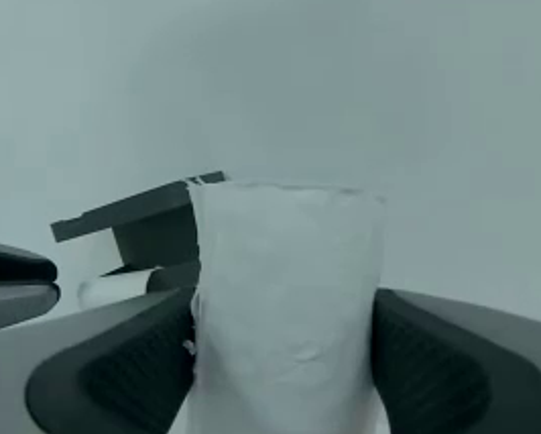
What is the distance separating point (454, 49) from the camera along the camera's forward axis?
0.242 meters

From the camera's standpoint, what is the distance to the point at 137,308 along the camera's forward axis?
96 mm

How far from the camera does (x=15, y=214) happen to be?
1.406 ft

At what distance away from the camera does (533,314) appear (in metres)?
0.286

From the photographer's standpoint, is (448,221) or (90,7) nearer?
(448,221)

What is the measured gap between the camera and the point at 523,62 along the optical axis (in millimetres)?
228

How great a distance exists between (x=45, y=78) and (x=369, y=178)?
0.461m

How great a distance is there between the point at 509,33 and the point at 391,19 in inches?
5.00

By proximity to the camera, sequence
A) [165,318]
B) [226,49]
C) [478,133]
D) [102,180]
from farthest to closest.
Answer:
[102,180], [226,49], [478,133], [165,318]

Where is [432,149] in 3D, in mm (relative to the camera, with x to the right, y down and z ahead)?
(157, -59, 272)

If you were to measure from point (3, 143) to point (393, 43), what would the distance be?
1.949 ft

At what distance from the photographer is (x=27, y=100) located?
14.91 inches

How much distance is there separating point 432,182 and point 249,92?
0.677 ft

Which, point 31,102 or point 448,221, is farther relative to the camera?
point 31,102

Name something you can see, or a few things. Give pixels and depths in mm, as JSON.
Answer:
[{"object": "new toilet paper roll", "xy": [275, 308], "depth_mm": 98}]

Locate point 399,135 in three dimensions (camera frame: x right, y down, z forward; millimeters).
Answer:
(125, -74, 276)

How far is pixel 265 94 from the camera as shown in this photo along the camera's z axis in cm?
29.5

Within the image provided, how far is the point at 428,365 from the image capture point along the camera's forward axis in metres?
0.079
